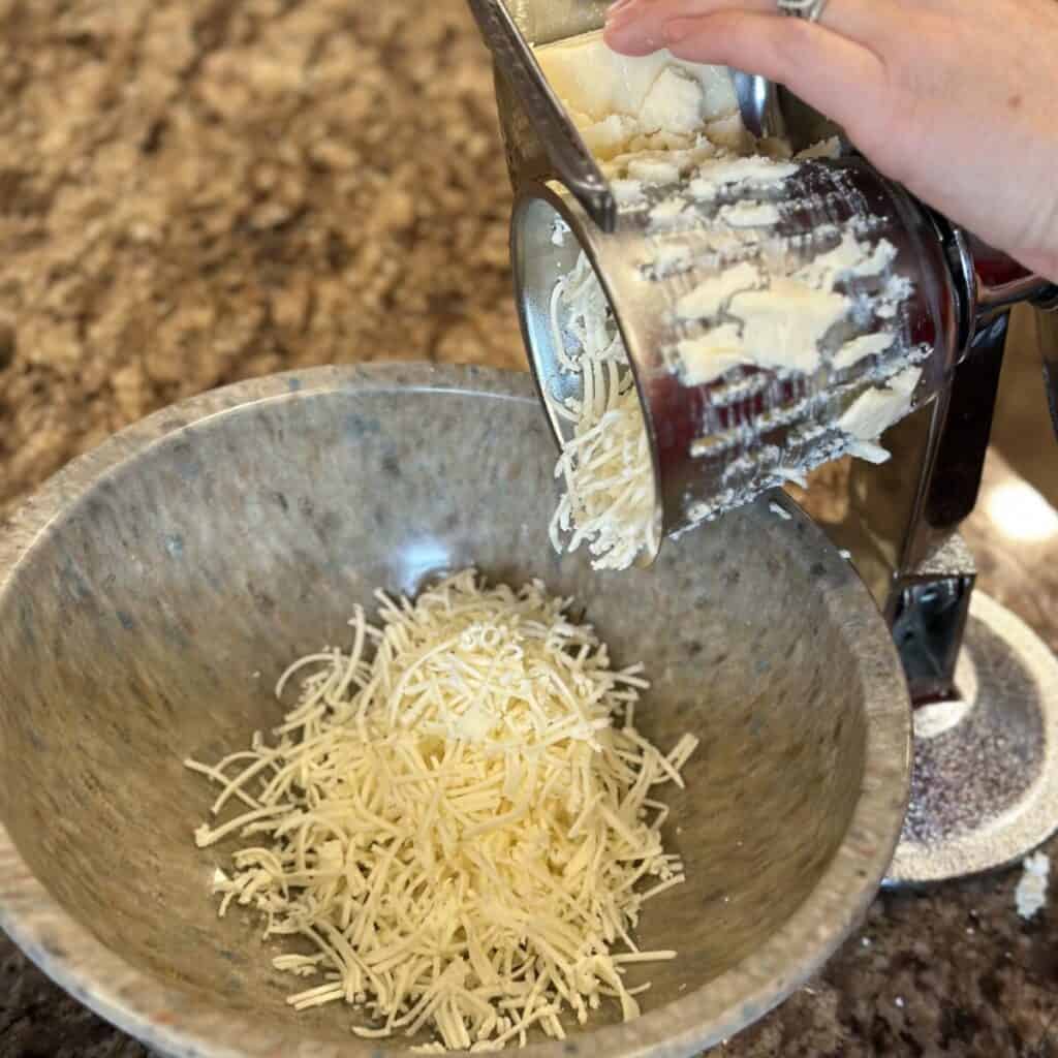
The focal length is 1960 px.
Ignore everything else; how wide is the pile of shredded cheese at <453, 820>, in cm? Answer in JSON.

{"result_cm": 12.6}

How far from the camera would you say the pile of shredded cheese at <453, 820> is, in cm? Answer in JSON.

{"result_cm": 48.6}

